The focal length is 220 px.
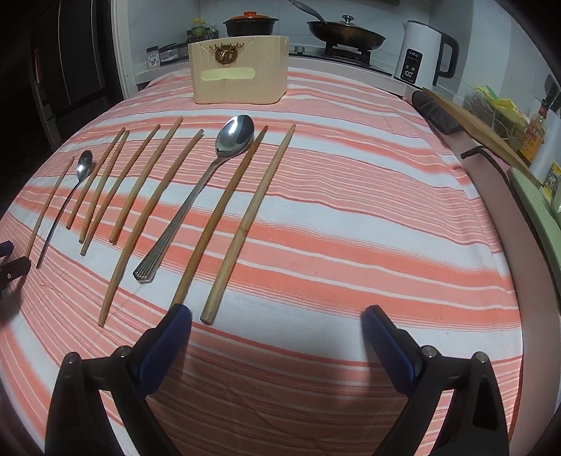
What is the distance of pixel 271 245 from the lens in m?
0.140

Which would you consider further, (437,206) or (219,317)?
(437,206)

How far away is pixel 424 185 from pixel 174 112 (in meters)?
0.389

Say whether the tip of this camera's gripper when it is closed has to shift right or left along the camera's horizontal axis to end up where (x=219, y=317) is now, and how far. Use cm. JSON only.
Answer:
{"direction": "left", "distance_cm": 3.3}

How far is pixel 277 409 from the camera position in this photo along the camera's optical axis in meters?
0.082

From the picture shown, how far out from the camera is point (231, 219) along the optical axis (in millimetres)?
152

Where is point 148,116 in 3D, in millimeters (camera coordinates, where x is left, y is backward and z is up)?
(235, -293, 230)

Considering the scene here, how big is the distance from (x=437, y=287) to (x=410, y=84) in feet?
2.163

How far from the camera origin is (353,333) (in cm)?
10.6

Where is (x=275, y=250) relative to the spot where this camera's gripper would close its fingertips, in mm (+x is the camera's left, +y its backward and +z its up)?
(2, -8, 31)

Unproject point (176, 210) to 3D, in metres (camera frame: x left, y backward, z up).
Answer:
(0.080, -0.156, 0.026)

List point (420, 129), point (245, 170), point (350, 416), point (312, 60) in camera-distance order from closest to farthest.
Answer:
point (350, 416) < point (245, 170) < point (420, 129) < point (312, 60)

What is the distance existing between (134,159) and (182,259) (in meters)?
0.172

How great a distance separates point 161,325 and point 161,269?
52 mm

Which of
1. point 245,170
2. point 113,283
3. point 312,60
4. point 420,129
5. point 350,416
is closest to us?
point 350,416

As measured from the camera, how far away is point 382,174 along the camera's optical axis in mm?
193

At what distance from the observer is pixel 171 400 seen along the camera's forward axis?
7.9cm

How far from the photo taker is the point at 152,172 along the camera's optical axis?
187mm

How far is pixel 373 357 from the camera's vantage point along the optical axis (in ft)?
0.320

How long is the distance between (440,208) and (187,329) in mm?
234

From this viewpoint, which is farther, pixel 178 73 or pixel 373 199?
pixel 178 73

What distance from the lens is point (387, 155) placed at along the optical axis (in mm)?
217

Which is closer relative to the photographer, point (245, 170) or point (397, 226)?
point (397, 226)

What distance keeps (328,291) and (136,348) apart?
0.342 ft

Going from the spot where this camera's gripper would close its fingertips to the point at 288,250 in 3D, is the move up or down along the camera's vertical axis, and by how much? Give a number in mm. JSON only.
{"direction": "up", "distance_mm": 32}

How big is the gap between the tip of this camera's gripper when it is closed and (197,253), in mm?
61

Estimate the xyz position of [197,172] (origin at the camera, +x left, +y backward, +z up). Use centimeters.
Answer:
(7.4, -18.6, 6.6)
